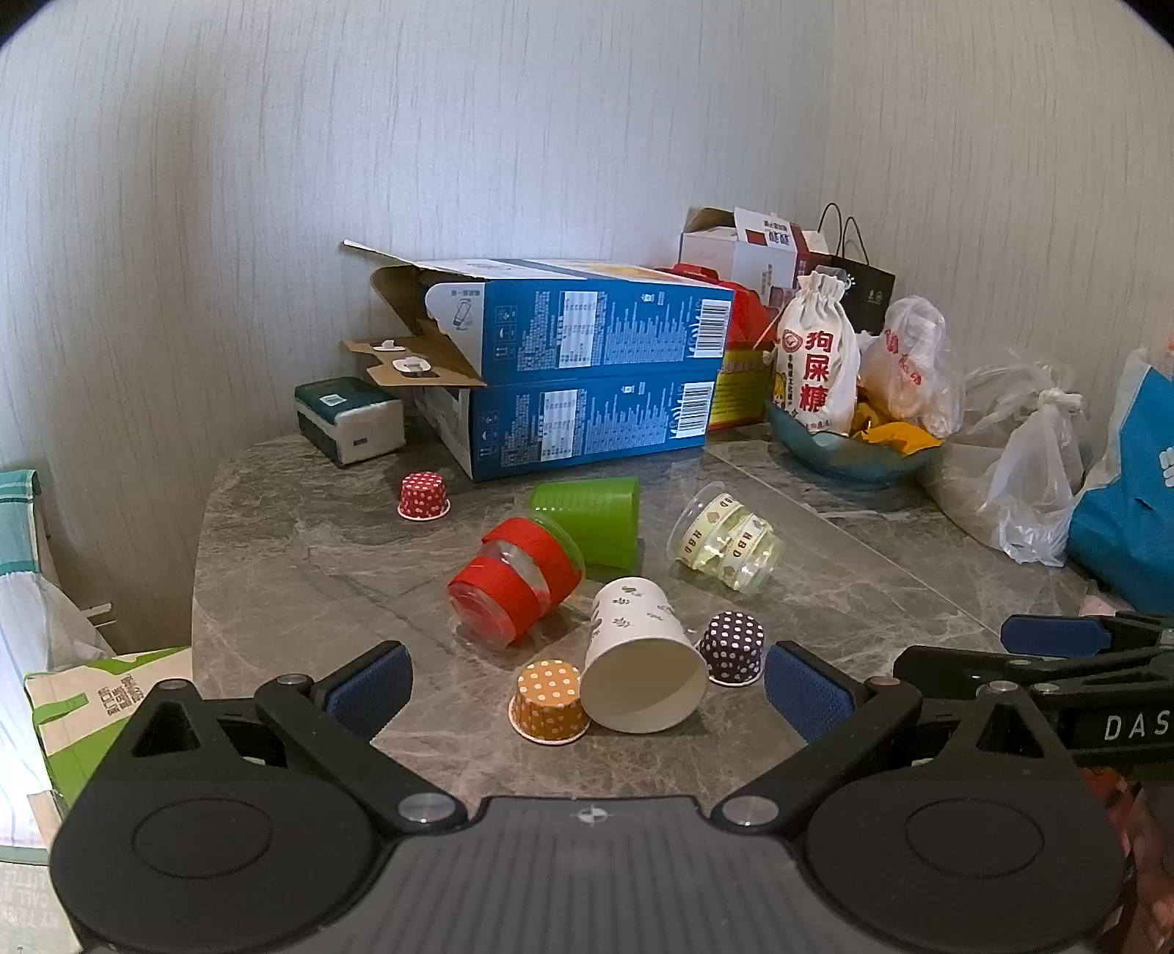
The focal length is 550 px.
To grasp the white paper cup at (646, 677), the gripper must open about 6.4 cm.
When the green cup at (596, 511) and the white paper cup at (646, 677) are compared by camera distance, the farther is the green cup.
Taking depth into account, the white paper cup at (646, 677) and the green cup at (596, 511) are 15.2 cm apart.
